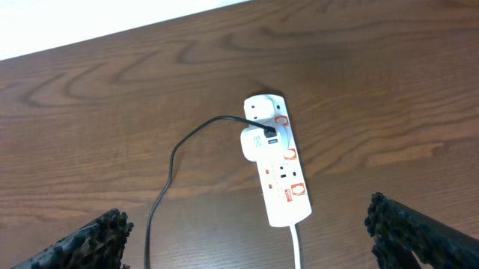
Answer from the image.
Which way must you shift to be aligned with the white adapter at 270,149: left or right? Right
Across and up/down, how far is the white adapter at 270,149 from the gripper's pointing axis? 4.7 cm right; 9.6 cm down
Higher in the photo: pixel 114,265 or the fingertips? The fingertips
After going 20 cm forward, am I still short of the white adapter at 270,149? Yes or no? Yes
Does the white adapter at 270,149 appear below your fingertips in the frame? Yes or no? No
